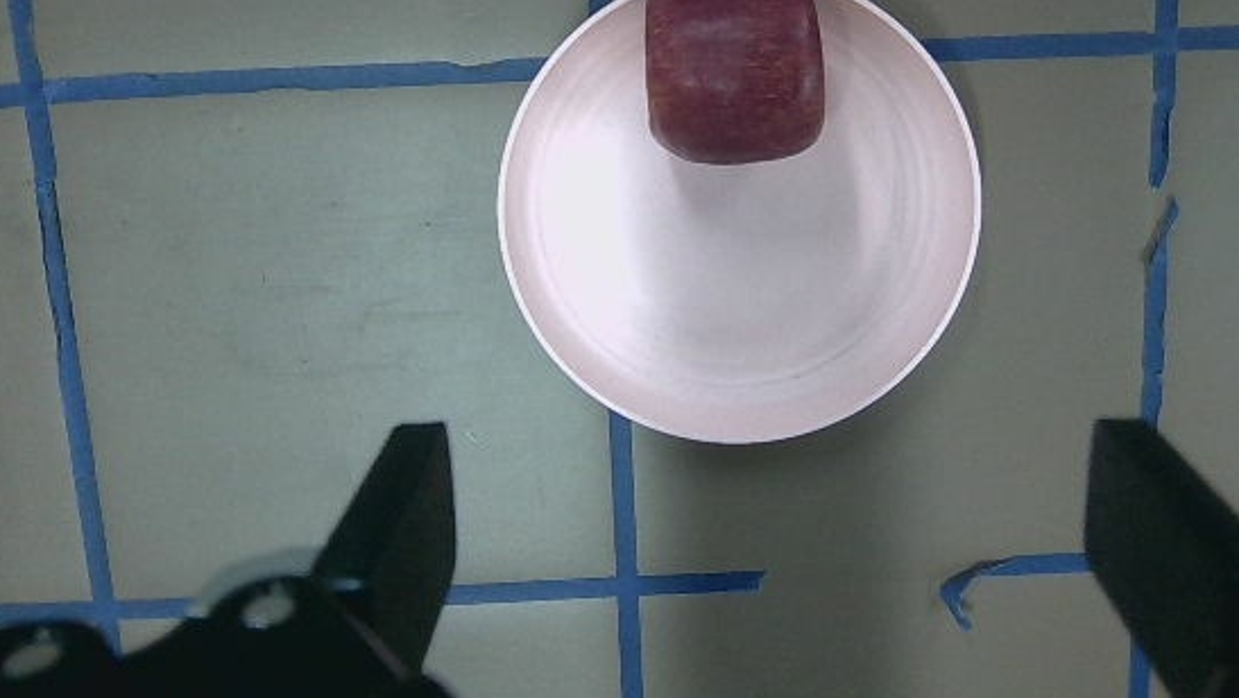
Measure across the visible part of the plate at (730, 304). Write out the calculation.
Physical size ≈ 19.6 cm
Opposite edges: (499, 209), (979, 209)
Size in pixels = 979 − 499 = 480 px
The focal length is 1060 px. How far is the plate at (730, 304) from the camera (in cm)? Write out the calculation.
Depth = focal length × physical size / size in pixels = 1060 × 19.6 / 480 = 43.3 cm
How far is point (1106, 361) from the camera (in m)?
0.474
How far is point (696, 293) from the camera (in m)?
0.458
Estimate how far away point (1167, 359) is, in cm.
47.4
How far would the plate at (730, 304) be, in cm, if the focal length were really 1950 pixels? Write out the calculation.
Depth = focal length × physical size / size in pixels = 1950 × 19.6 / 480 = 79.6 cm
